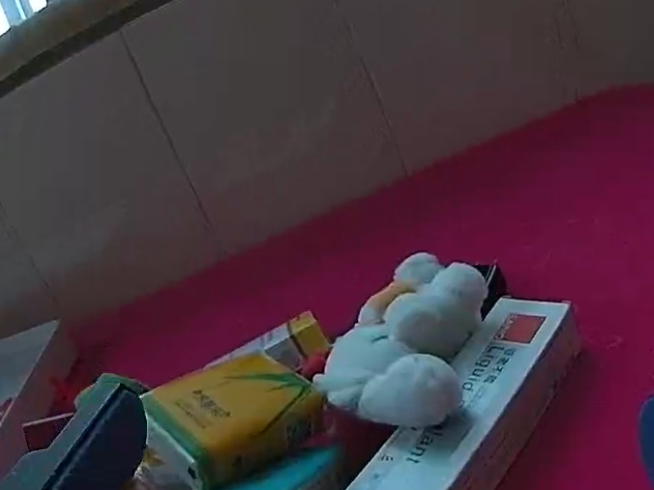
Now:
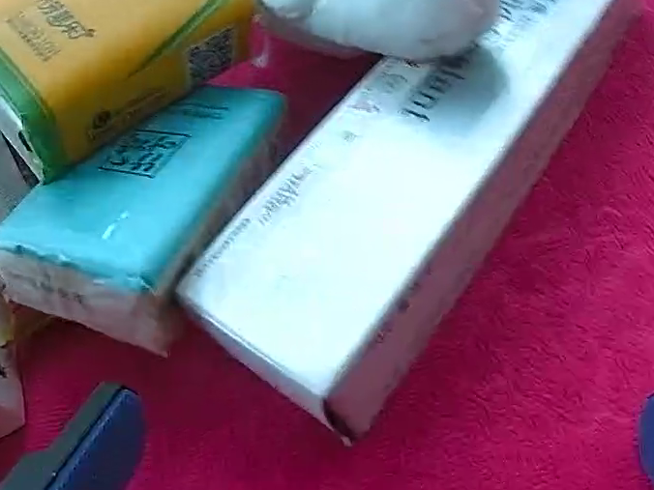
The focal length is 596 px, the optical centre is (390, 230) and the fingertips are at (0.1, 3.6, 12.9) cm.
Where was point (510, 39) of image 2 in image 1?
[472, 401]
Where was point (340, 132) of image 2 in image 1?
[372, 474]
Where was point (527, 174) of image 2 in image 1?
[493, 472]
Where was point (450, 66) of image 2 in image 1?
[434, 429]
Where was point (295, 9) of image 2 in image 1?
[347, 405]
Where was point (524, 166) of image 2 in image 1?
[487, 470]
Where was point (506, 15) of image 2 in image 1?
[470, 388]
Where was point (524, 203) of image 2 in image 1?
out of view
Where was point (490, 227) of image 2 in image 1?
out of view
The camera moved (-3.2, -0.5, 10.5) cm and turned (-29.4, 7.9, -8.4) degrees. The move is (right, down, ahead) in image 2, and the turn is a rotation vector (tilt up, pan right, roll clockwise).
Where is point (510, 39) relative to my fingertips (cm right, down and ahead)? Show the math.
Match in image 1: (472, 401)
Lens distortion: small
Without the rotation = (472, 401) rotated by (29.4, -7.9, 8.4) degrees = (385, 93)
Disparity in x = 385 - 510 = -125 px
Pixels from centre = 385 - 390 = -5 px
Depth = (focal length · move right - pixels from centre · move ahead) / disparity = (596 · (-3.2) - (-5) · 10.5) / (-125) = (-1907.2 - (-52.5)) / (-125) = -1854.7 / (-125) = 14.8 cm
Right of the camera ≈ 3.1 cm
Down from the camera ≈ -5.0 cm
Offset = (right, down, depth) - fingertips = (3.1, -5.0, 14.8) - (0.1, 3.6, 12.9) = (3.0, -8.6, 1.9) cm
Between the fingers? no
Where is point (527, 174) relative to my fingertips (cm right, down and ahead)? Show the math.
Match in image 1: (493, 472)
Lens distortion: noticeable, but triangulation still works here
Without the rotation = (493, 472) rotated by (29.4, -7.9, 8.4) degrees = (392, 159)
Disparity in x = 392 - 527 = -135 px
Pixels from centre = 392 - 390 = 2 px
Depth = (focal length · move right - pixels from centre · move ahead) / disparity = (596 · (-3.2) - 2 · 10.5) / (-135) = (-1907.2 - 21) / (-135) = -1928.2 / (-135) = 14.3 cm
Right of the camera = (x - centre x) · depth / focal length = (527 - 390) · 14.3 / 596 = 3.3 cm
Down from the camera = (y - centre y) · depth / focal length = (174 - 230) · 14.3 / 596 = -1.3 cm
Offset = (right, down, depth) - fingertips = (3.3, -1.3, 14.3) - (0.1, 3.6, 12.9) = (3.2, -4.9, 1.4) cm
Between the fingers? no
